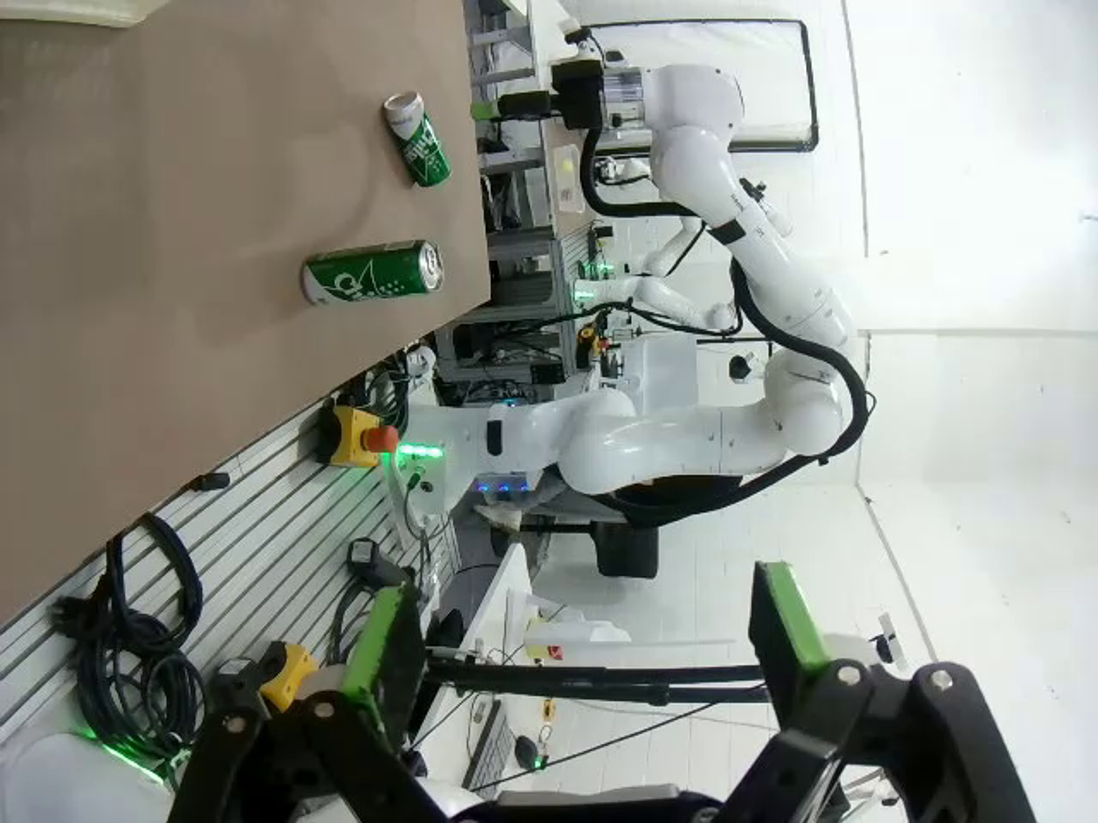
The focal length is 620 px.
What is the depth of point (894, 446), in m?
4.252
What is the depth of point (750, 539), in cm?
403.9
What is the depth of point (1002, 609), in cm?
280.6
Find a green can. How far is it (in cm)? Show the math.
Location: (395, 270)
Edge pixels: (369, 247), (375, 297)
Size in the image = √((375 − 369)² + (297 − 247)²) = 50 px
True size ≈ 4.7 cm
Depth = focal length × true size / size in the image = 620 × 4.7 / 50 = 58.3 cm
